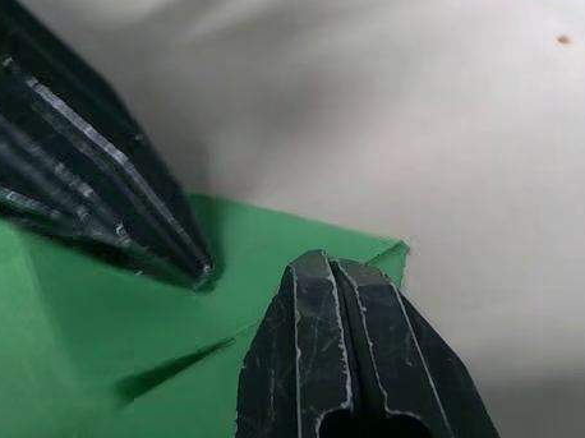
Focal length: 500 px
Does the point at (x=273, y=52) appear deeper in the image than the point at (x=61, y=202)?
yes
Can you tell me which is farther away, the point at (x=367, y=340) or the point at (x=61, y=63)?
point at (x=61, y=63)
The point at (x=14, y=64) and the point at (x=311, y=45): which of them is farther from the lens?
point at (x=311, y=45)
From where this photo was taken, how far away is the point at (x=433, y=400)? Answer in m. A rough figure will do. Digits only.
0.06
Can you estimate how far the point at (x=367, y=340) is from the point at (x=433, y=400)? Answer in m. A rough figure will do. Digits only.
0.01
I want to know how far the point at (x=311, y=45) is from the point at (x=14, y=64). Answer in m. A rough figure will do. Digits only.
0.08
